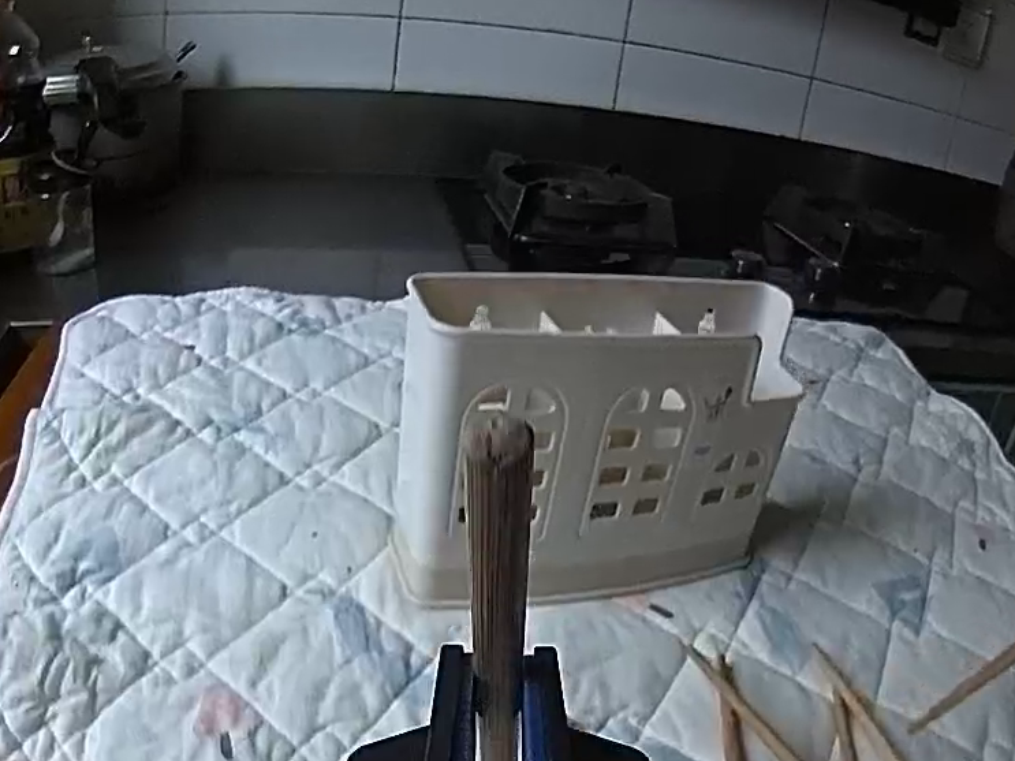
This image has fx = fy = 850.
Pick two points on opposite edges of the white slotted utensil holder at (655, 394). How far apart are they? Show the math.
Physical size ≈ 15.9 cm
Edges: (595, 595), (600, 277)
Size in the image = √((600 − 595)² + (595 − 277)²) = 318 px
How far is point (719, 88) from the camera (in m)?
1.214
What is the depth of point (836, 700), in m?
0.374
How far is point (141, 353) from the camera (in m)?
0.579
